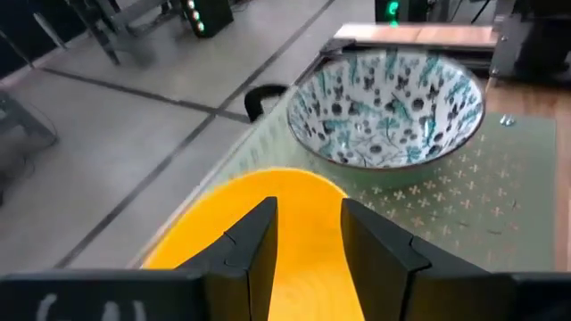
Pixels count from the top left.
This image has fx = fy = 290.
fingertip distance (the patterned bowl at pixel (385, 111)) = 15.7 centimeters
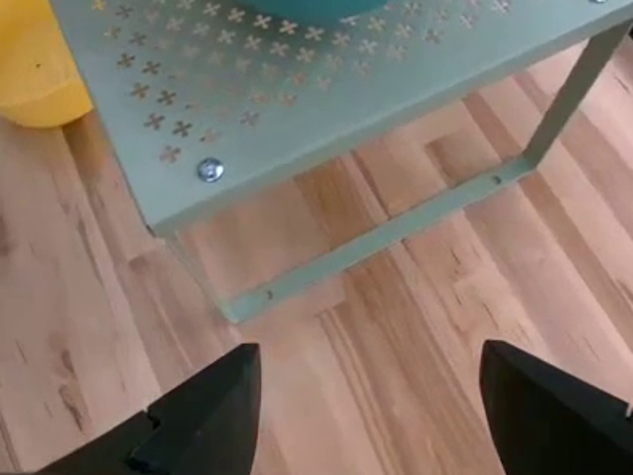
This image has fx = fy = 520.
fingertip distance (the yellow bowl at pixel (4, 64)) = 41.6 centimeters
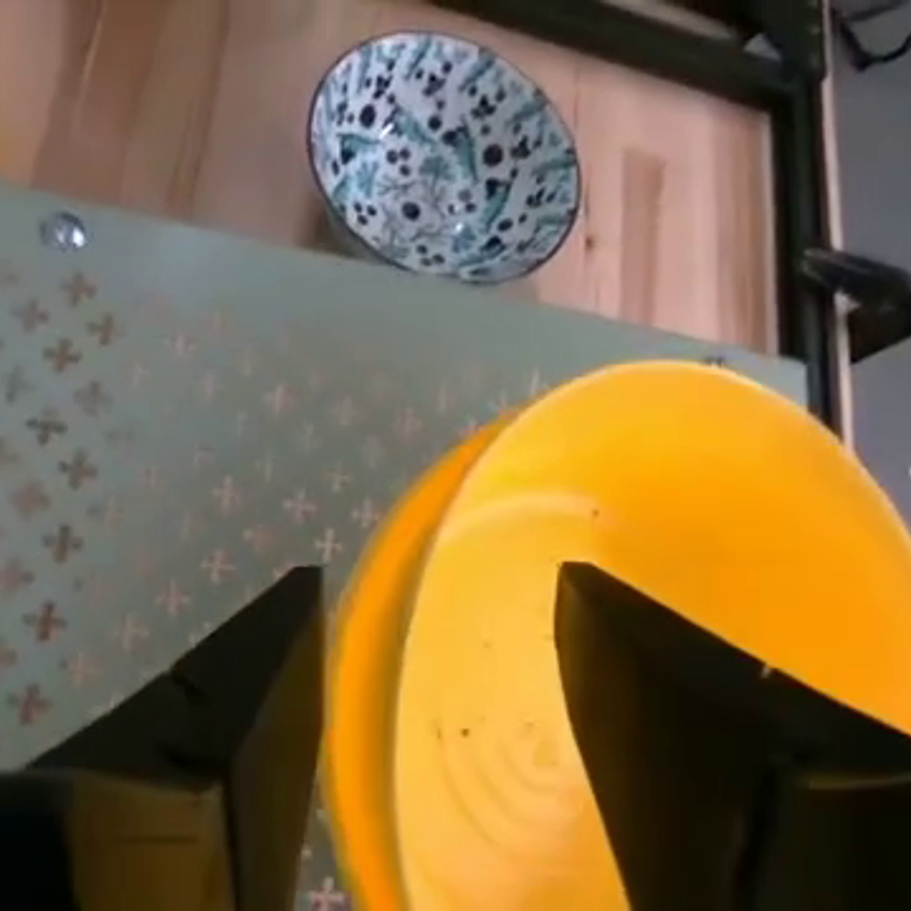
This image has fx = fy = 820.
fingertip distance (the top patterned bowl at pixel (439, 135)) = 32.8 centimeters
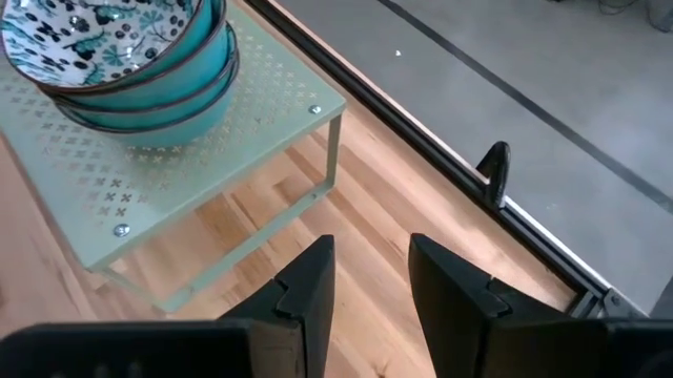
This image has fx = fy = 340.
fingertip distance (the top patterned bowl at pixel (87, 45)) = 23.4 centimeters
